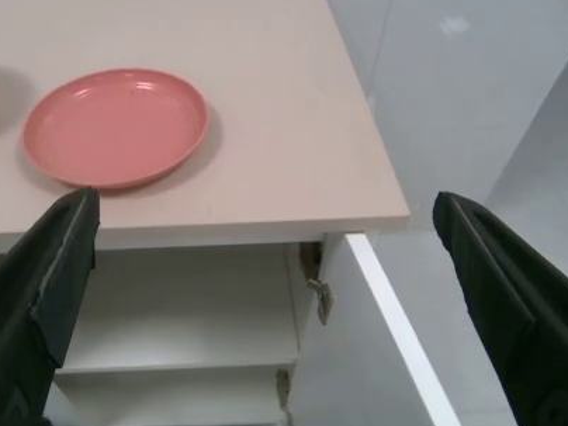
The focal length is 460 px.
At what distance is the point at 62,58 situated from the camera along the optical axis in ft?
1.639

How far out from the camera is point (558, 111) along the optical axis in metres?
1.774

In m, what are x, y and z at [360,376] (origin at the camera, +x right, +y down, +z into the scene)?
(0.072, 0.156, 0.449)

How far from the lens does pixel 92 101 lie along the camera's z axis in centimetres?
45.4

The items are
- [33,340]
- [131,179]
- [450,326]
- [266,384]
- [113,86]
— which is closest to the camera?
[33,340]

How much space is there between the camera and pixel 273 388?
0.937m

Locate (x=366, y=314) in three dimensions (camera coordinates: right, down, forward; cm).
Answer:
(7.0, 8.8, 40.7)

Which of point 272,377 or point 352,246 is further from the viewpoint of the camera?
point 272,377

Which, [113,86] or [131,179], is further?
[113,86]

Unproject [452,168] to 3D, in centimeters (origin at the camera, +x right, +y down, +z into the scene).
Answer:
(45.1, -12.2, 130.5)

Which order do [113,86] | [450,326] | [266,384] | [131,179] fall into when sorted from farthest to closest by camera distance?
[450,326], [266,384], [113,86], [131,179]

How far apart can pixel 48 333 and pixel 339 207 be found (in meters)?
0.338

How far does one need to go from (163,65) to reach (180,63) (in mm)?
19

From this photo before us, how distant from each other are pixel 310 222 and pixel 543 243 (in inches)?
49.25

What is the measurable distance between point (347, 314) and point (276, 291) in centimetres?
32.2

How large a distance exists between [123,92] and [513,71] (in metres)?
0.934

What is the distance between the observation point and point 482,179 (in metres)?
1.359

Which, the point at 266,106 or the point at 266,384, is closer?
the point at 266,106

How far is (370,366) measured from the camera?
42.1cm

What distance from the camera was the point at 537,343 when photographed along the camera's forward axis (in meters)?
0.090

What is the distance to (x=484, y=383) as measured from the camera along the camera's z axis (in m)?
1.112

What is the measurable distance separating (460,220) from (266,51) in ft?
1.536

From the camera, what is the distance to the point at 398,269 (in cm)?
127.2
